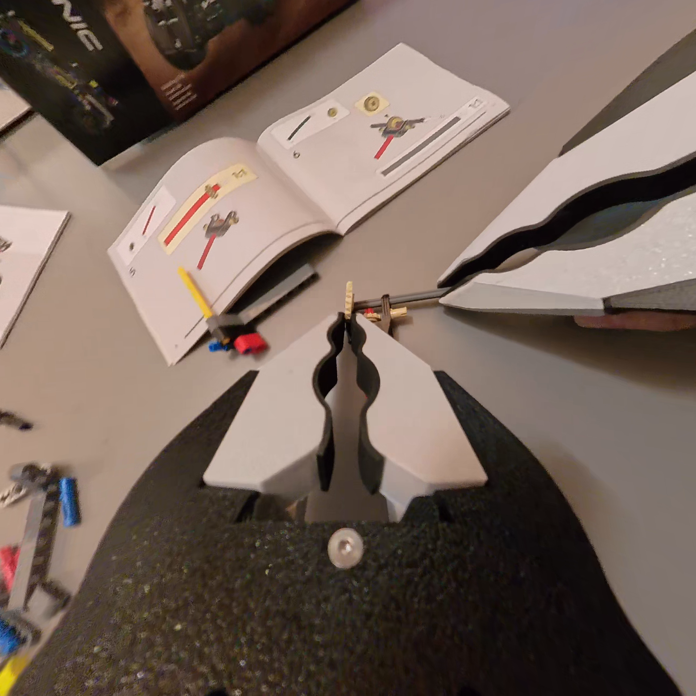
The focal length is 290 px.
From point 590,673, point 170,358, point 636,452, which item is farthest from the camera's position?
point 170,358

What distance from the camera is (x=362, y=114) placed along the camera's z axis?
0.667ft

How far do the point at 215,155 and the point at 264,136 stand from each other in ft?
0.140

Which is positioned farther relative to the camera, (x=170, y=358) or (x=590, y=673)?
(x=170, y=358)

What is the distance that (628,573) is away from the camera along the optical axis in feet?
0.379

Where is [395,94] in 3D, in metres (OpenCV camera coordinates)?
(0.033, -0.178, 0.205)

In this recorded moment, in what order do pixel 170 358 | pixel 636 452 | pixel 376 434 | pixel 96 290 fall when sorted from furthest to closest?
1. pixel 96 290
2. pixel 170 358
3. pixel 636 452
4. pixel 376 434

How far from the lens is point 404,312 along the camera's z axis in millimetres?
152

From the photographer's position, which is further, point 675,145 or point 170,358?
point 170,358

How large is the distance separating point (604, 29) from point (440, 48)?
10.6 centimetres

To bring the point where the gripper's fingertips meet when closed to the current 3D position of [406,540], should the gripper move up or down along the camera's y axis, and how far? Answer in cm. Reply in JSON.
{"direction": "down", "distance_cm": 4.8}

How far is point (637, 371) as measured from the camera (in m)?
0.136

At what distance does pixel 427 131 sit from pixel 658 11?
0.581ft

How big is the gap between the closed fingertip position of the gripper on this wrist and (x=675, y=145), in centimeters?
12.5

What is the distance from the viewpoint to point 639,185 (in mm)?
94

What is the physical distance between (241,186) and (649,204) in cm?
19.5

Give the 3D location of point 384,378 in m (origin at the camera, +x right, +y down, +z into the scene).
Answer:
(0.012, 0.010, 0.094)

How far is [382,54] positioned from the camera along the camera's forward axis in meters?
0.220

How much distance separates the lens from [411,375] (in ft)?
0.312

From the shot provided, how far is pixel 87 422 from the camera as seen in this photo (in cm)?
16.4

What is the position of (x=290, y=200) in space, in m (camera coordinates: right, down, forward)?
(-0.034, -0.088, 0.174)

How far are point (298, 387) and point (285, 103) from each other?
0.773 feet

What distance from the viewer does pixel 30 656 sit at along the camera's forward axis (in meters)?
0.133

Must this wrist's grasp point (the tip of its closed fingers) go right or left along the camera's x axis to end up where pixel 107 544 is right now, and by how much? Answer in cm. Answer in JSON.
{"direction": "left", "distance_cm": 4.4}

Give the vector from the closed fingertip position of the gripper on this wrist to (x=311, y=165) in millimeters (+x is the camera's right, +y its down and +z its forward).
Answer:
(-24, -106, 40)

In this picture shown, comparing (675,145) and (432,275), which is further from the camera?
(432,275)
